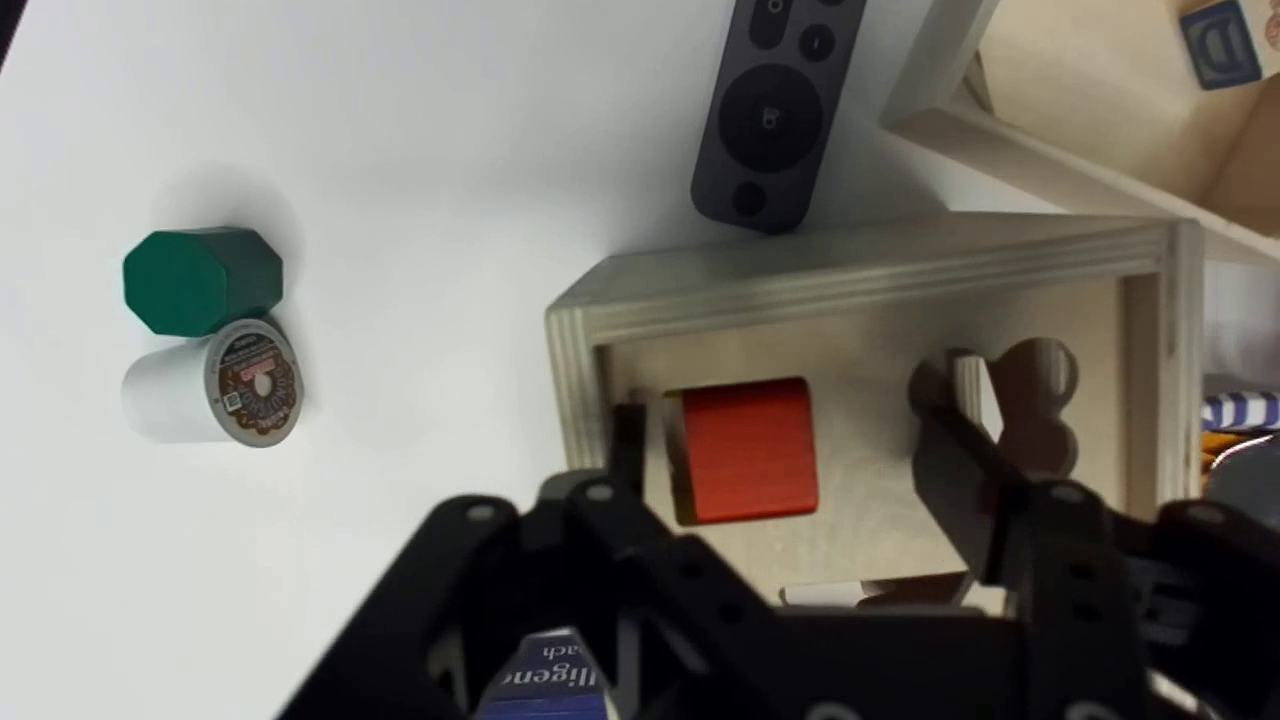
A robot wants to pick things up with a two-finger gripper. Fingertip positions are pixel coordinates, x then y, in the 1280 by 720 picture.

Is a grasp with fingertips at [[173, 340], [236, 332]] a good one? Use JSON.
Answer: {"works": false, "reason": "too_narrow"}

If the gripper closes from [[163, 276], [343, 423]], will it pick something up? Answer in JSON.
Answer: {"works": false, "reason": "finger_hits_object"}

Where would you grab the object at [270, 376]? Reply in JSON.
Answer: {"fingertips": [[120, 341], [288, 335]]}

